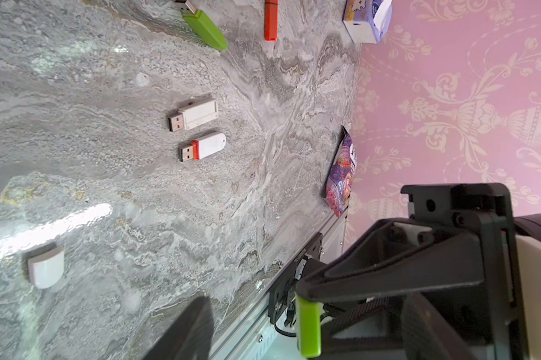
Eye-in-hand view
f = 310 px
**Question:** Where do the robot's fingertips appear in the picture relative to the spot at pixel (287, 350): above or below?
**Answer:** above

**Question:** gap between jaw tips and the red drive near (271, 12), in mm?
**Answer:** about 316 millimeters

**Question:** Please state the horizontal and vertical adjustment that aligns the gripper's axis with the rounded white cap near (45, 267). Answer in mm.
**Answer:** left by 159 millimeters, down by 61 millimeters

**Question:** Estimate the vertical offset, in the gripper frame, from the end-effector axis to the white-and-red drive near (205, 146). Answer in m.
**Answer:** down by 0.051 meters

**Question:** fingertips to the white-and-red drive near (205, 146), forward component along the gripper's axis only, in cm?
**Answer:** about 19.2 centimeters

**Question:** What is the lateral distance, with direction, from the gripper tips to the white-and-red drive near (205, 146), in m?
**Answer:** left by 0.098 meters

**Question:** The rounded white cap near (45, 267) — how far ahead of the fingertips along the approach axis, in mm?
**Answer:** about 68 millimeters

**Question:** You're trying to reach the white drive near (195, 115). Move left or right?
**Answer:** left

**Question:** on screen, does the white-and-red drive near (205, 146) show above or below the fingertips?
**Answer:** above

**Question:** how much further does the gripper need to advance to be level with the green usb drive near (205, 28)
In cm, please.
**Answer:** about 19.8 centimeters

